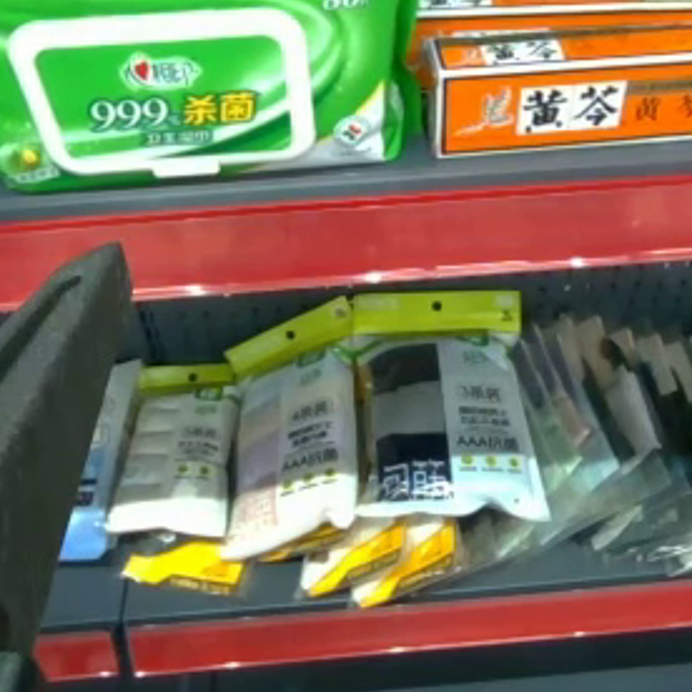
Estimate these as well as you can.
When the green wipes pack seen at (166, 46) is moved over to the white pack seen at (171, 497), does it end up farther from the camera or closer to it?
farther
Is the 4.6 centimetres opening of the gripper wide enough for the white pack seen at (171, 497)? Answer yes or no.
no
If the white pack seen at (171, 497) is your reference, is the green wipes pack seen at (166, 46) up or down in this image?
up
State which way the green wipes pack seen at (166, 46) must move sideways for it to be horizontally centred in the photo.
right
